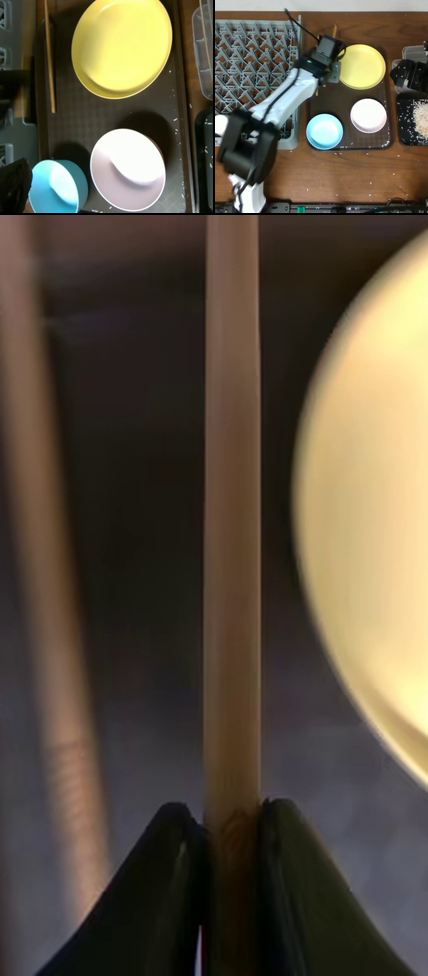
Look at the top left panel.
closest to cam between the point at (170, 135) and the point at (95, 109)?
A) the point at (170, 135) B) the point at (95, 109)
Answer:
A) the point at (170, 135)
Given the point at (63, 122) and the point at (130, 115), return the one farther from the camera.
A) the point at (130, 115) B) the point at (63, 122)
Answer:
B) the point at (63, 122)
What's the depth of the point at (70, 138) in this frame?
A) 57.0 centimetres B) 26.4 centimetres C) 38.8 centimetres D) 17.9 centimetres
Answer:
C) 38.8 centimetres
